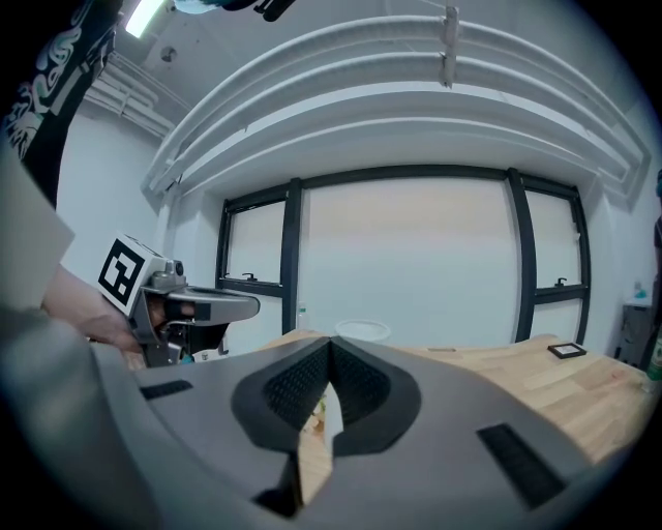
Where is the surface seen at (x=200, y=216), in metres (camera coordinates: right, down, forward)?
(-1.281, -0.442, 1.222)

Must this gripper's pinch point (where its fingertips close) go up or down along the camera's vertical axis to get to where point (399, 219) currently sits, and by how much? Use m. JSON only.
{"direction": "up", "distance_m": 0.338}

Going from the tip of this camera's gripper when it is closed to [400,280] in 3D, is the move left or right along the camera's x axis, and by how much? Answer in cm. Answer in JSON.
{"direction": "right", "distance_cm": 45.3}

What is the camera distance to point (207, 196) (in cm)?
126.6

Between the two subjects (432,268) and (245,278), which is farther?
(245,278)

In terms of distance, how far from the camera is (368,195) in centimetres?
106.0

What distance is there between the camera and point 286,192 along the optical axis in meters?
1.21

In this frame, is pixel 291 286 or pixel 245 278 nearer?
pixel 291 286

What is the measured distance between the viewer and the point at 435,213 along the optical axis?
2.965ft

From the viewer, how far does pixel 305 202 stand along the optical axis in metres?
1.23

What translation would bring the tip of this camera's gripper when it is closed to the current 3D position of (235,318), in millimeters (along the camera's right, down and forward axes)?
(-108, 14, 56)

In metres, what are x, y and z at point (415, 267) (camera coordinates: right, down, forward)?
(0.535, 0.034, 0.934)

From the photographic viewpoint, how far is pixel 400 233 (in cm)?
97.6

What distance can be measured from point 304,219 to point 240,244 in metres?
0.74

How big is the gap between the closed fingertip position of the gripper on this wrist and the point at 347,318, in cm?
101.8

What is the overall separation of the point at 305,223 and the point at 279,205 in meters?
0.30

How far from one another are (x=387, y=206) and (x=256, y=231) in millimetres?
1140

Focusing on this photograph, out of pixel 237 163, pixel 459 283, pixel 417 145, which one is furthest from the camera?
pixel 237 163

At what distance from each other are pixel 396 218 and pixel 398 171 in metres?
0.34

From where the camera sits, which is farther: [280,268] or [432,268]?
[280,268]

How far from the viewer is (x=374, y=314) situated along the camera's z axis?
1000 millimetres

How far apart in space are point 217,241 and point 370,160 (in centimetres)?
162.3

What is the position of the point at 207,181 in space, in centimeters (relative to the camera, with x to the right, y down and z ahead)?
(-127.6, -82.7, 124.5)

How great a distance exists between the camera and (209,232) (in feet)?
4.39

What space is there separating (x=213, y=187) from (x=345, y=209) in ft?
4.20

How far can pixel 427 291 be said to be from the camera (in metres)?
0.90

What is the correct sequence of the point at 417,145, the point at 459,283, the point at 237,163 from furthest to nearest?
1. the point at 237,163
2. the point at 459,283
3. the point at 417,145
